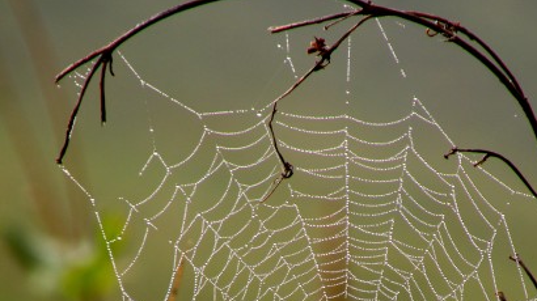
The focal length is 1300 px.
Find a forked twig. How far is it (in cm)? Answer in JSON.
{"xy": [316, 67], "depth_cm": 44.6}
